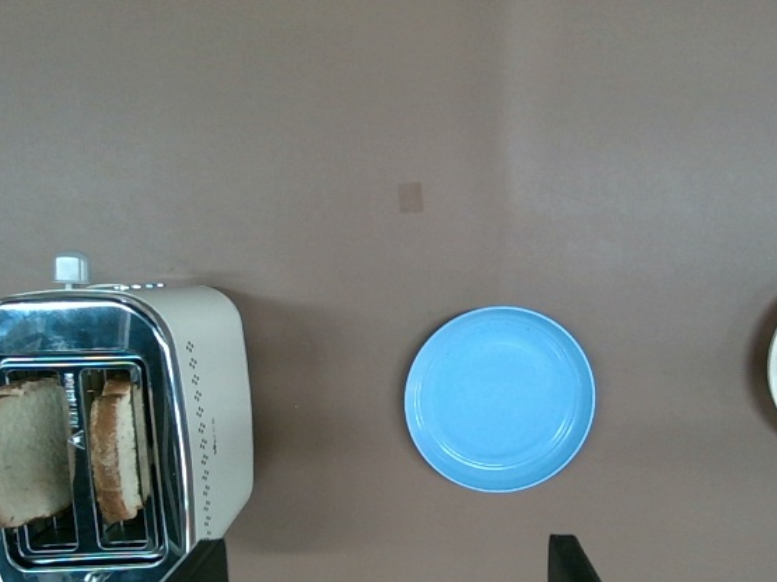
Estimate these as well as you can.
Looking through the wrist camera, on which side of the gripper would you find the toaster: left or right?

left

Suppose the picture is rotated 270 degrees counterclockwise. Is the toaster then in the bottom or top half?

top

